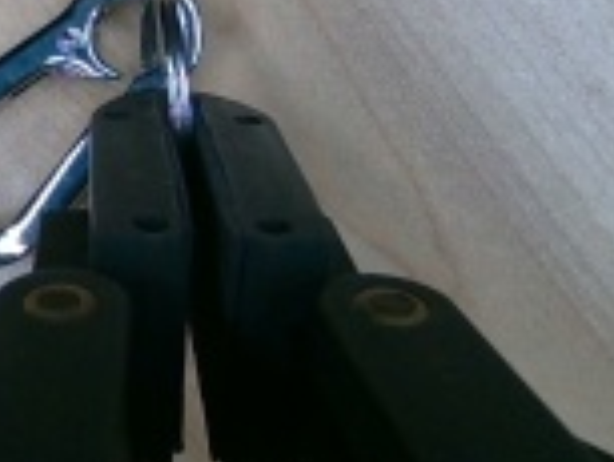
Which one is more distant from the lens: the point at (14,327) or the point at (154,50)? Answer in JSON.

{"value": "point at (154,50)"}

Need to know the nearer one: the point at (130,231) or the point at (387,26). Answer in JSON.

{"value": "point at (130,231)"}

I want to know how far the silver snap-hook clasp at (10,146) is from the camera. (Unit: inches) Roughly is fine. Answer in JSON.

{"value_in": 4}

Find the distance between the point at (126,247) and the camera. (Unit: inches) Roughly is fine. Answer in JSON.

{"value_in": 3}

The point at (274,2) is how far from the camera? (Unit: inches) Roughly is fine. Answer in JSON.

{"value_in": 5}

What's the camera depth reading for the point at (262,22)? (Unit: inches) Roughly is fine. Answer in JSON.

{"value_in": 5}

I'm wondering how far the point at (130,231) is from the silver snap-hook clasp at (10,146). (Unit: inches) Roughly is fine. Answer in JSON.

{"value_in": 2}

